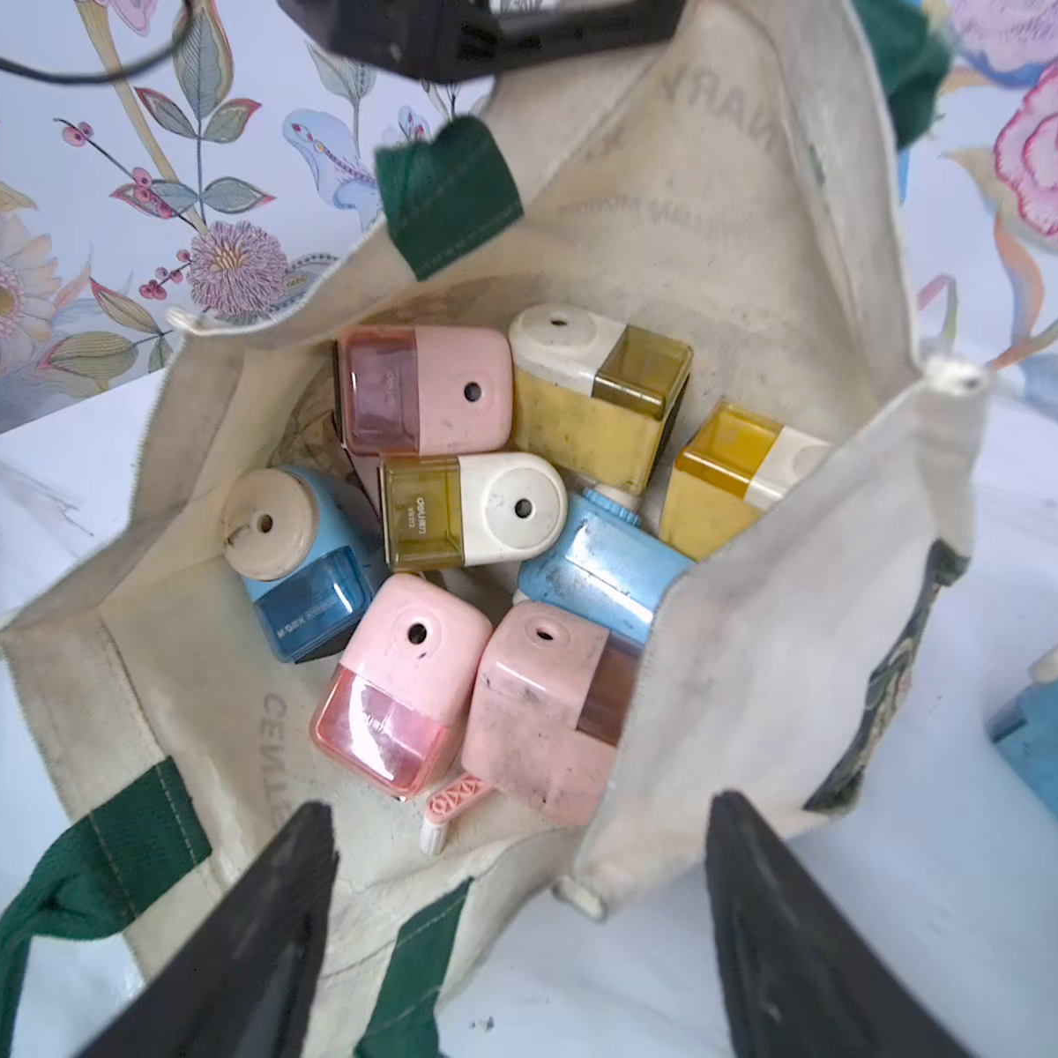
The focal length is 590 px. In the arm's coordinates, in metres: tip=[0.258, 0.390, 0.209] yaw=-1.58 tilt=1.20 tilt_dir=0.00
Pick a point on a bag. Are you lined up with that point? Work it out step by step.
Bag: pixel (739, 273)
Spot straight below the gripper: (534, 990)
Gap right in the image ~ 0.087 m
Gap up in the image ~ 0.194 m
Image right, in the arm's axes = (cos(yaw), sin(yaw)) = (cos(-1.58), sin(-1.58)) = (-0.009, -1.000)
Image up, in the arm's axes = (-sin(yaw), cos(yaw)) = (1.000, -0.009)
Move = gap right * image right + gap up * image up = 0.087 * (-0.009, -1.000) + 0.194 * (1.000, -0.009) = (0.193, -0.089) m
New position = tip + move = (0.258, 0.390) + (0.193, -0.089) = (0.451, 0.301) m
Length of the move = sqrt(0.193**2 + (-0.089)**2) = 0.213 m
Lined up (within 0.02 m)? 0.213 >= 0.02, so no
